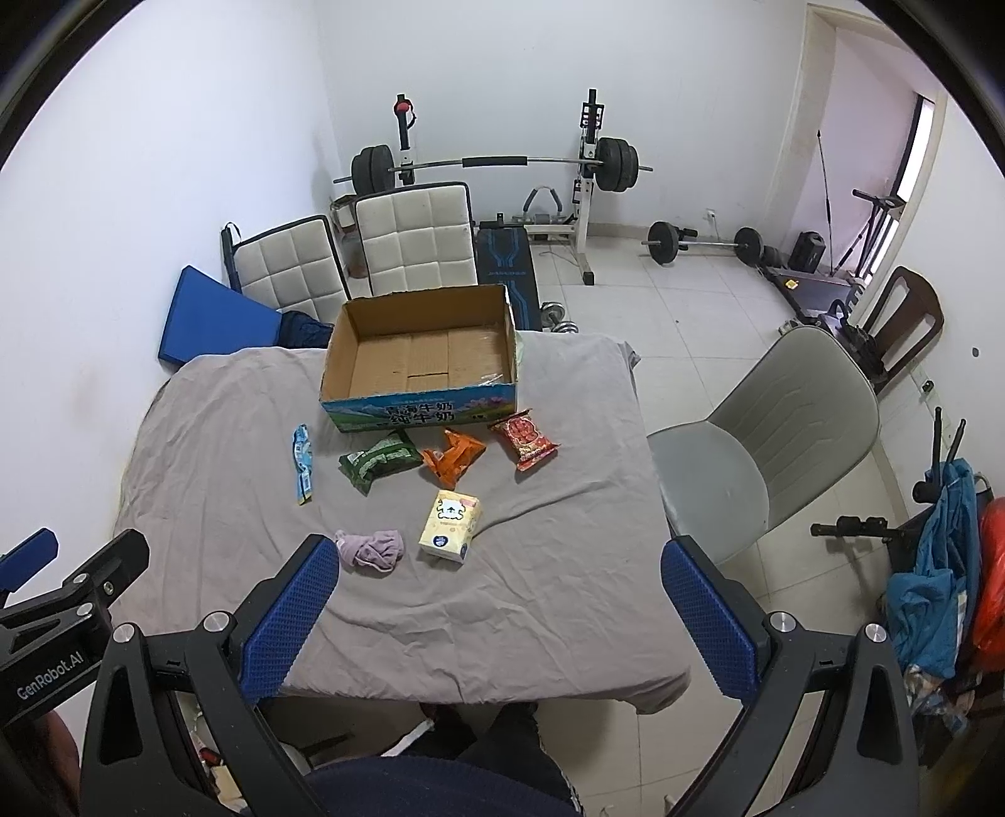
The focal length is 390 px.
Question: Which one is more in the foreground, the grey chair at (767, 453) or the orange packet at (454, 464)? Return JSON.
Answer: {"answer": "orange packet"}

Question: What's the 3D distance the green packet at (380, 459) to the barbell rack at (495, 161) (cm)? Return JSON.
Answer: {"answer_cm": 173.6}

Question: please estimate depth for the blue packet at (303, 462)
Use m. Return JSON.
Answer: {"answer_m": 0.627}

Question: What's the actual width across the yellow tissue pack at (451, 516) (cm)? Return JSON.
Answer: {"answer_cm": 7.0}

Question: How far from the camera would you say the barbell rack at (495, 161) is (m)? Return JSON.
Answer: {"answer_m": 1.629}

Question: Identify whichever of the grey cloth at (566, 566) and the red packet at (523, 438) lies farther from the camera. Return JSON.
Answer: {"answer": "red packet"}

